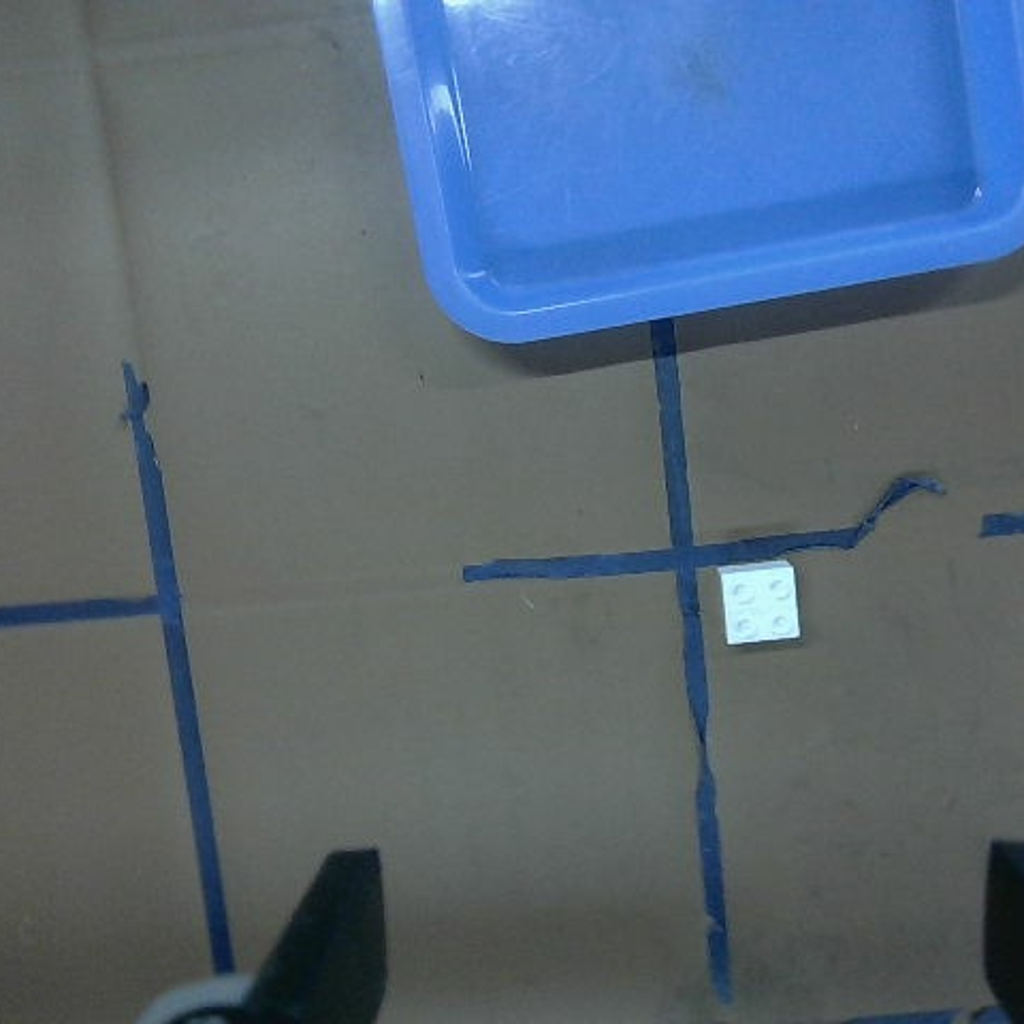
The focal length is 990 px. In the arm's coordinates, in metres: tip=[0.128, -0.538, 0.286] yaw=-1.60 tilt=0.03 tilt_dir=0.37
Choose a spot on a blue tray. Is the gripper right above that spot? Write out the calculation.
Blue tray: at (624, 161)
Spot straight below the gripper: (643, 599)
Error right in the picture ≈ -0.006 m
Error up in the picture ≈ 0.195 m
Picture right, in the arm's axes = (cos(yaw), sin(yaw)) = (cos(-1.60), sin(-1.60)) = (-0.029, -1.000)
Picture up, in the arm's axes = (-sin(yaw), cos(yaw)) = (1.000, -0.029)
Move = error right × picture right + error up × picture up = -0.006 × (-0.029, -1.000) + 0.195 × (1.000, -0.029) = (0.195, 0.000) m
Target = tip + move = (0.128, -0.538) + (0.195, 0.000) = (0.323, -0.538) m
Distance to move = √(0.195² + 0.000²) = 0.195 m
Lined up (within 0.02 m)? 0.195 ≥ 0.02, so no
